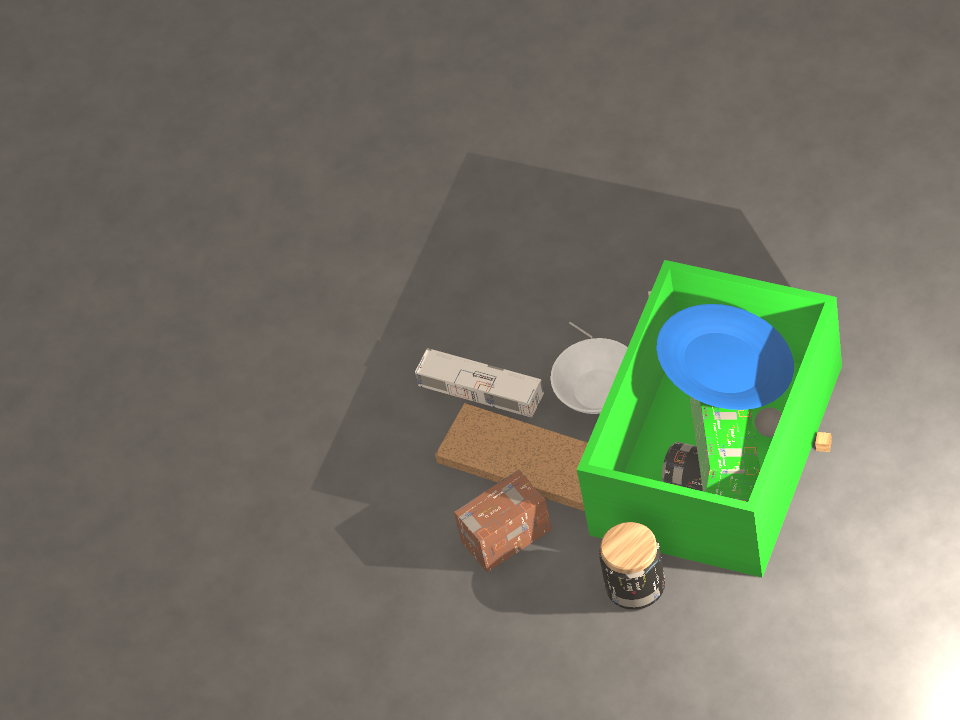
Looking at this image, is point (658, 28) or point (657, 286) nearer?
point (657, 286)

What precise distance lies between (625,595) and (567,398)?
37.3 cm

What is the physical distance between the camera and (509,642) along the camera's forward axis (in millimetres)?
4912

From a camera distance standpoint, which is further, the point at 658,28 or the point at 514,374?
the point at 658,28

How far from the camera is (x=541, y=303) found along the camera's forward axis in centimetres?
525.4

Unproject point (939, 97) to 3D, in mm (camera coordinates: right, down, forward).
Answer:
(710, -406, 5385)

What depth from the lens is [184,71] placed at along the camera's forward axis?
5.622m

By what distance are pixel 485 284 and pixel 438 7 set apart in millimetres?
574

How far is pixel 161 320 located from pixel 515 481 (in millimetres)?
687

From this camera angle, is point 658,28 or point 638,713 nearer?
point 638,713

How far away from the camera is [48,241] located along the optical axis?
5452mm

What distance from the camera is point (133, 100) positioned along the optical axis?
5.600 m

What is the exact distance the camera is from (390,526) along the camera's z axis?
5053 millimetres

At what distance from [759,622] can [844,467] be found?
11.17 inches

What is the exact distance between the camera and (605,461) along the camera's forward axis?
16.224 ft

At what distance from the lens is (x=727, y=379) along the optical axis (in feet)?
16.275

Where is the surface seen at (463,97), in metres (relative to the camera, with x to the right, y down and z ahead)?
(-0.026, -0.415, 5.512)
